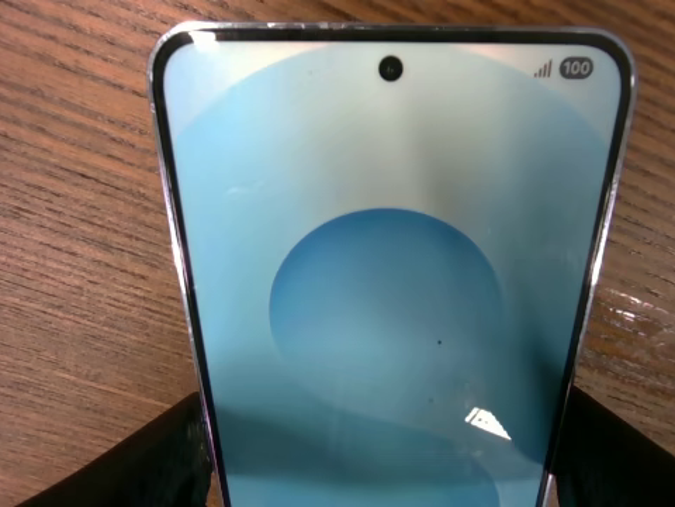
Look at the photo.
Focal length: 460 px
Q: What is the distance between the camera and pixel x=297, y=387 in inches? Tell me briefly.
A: It's about 3.2 inches away.
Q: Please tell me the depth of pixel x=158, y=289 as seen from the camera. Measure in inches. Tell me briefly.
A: 3.7 inches.
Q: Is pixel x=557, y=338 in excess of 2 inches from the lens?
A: yes
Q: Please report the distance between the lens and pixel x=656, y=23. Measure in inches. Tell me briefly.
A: 2.7 inches or so.
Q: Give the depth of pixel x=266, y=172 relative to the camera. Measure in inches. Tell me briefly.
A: I'd estimate 2.7 inches.
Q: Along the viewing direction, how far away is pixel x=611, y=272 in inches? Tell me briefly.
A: Somewhere near 3.3 inches.
